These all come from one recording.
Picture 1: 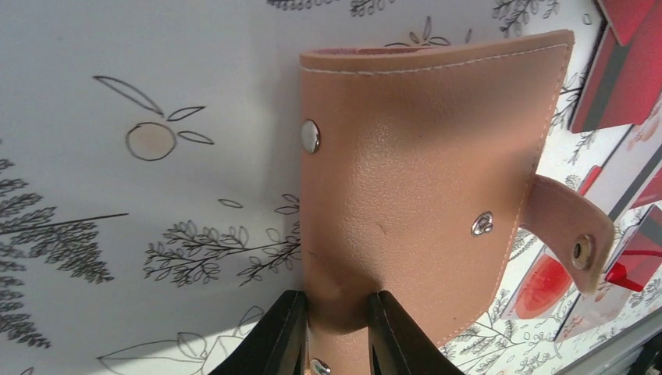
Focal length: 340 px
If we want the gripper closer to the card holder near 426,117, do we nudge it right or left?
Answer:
right
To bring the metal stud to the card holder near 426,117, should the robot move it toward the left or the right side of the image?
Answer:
right
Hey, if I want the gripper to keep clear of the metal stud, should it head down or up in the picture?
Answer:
down
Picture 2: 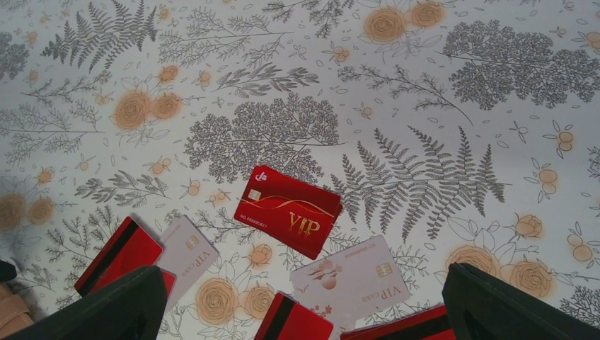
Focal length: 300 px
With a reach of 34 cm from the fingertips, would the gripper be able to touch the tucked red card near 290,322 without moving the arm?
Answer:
yes
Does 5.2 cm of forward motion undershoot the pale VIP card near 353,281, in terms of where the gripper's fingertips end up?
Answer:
yes
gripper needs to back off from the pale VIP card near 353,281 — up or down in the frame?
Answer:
up
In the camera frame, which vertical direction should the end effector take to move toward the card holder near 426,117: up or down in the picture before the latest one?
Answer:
up
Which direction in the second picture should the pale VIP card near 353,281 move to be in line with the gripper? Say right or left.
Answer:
left
